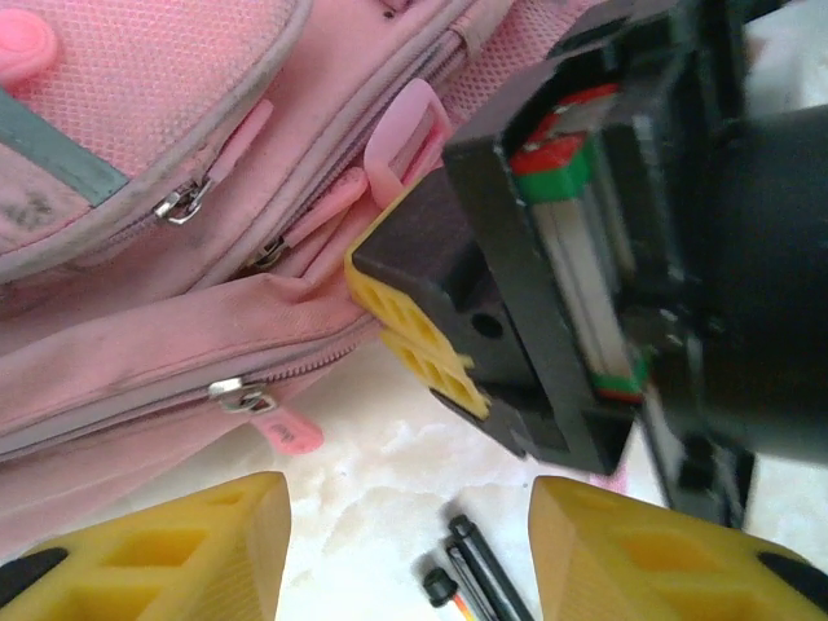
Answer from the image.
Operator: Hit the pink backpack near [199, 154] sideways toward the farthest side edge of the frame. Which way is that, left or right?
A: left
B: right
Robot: B: right
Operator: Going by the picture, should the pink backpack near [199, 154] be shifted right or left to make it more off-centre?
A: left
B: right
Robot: A: left
